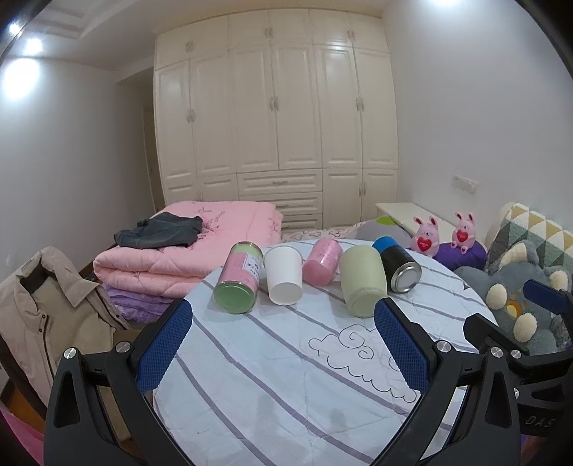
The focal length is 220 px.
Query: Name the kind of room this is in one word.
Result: Bedroom
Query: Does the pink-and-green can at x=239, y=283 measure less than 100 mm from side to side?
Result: Yes
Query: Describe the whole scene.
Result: A bedroom holds a bed with pale striped bedding, on which several cylindrical items in green, white, pink and black sit in front of a black gripper. A folded pink quilt with a dark garment on it lies at the left, a beige jacket hangs nearby, and plush toys are on the right. Tall white cabinets fill the back wall.
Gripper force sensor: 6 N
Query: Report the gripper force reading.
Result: The gripper force sensor reads 6 N.
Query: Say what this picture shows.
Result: A robot's gripper faces a bed in a bedroom, with several can-shaped and cylindrical items standing or lying on the striped bedding.
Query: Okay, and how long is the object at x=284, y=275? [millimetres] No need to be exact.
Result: 106 mm
